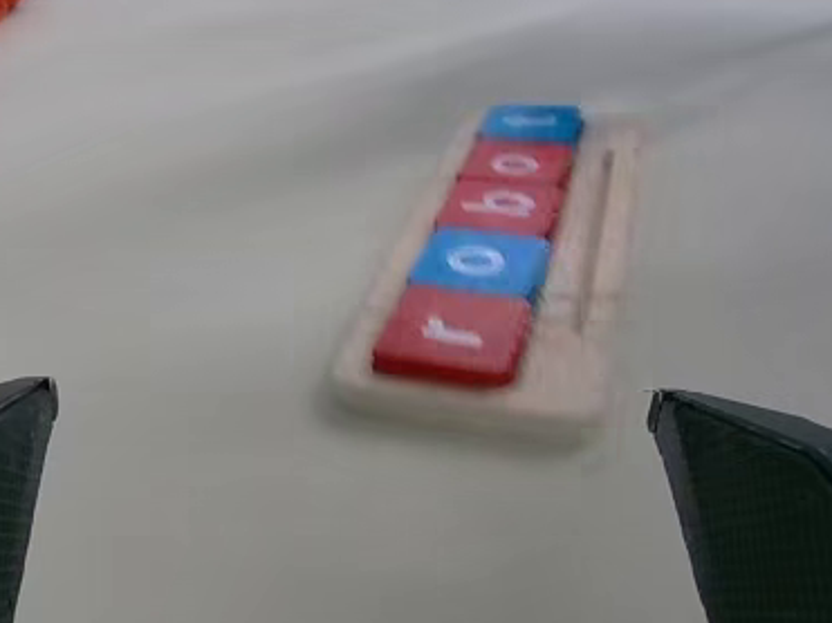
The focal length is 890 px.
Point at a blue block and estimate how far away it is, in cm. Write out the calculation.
Pixel: (469, 261)
Opposite edges: (423, 254), (546, 270)
Span in the image = √((546 - 423)² + (270 - 254)²) = 124 px
Real span ≈ 3.1 cm
Distance from the camera = focal length × real span / span in the image = 890 × 3.1 / 124 = 22.2 cm
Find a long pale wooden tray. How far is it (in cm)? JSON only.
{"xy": [555, 395], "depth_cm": 18.7}
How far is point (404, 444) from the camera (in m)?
0.189
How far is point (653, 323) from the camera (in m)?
0.214
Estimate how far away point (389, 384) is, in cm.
19.8
